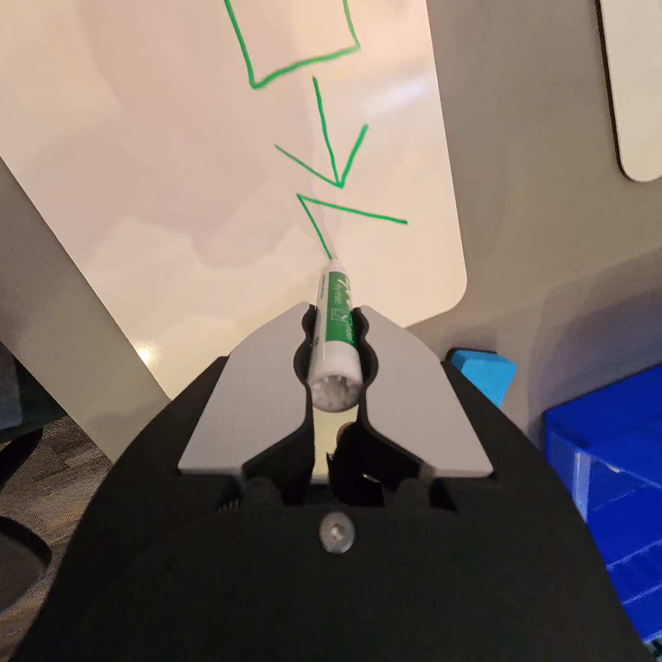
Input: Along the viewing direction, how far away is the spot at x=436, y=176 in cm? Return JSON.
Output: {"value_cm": 18.7}
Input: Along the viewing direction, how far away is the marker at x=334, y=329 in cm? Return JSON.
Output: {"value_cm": 10.6}
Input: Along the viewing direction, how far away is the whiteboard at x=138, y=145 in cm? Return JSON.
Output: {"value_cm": 15.3}
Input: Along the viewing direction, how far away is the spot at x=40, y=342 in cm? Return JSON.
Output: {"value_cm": 17.7}
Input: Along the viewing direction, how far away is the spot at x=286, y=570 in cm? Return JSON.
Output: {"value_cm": 4.6}
